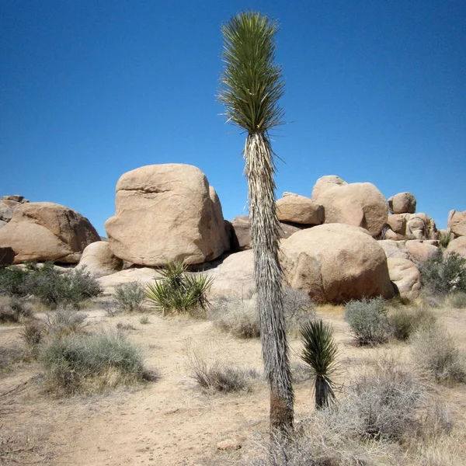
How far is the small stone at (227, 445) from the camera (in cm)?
441.2
